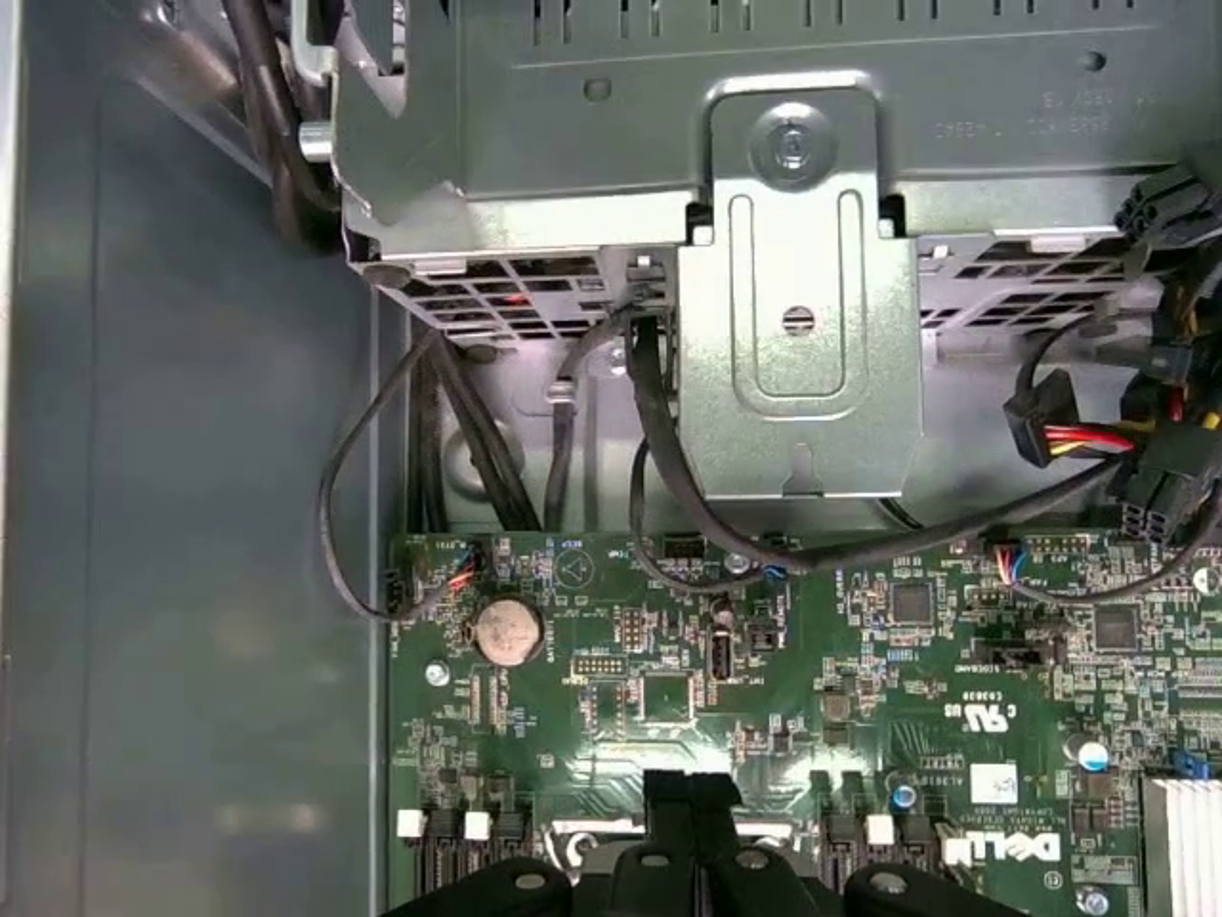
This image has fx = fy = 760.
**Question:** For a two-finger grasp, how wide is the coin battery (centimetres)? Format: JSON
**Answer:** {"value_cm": 2.2}

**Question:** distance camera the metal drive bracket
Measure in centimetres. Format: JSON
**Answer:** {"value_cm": 15.2}

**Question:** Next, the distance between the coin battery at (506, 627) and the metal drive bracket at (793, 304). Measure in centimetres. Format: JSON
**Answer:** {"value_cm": 13.3}

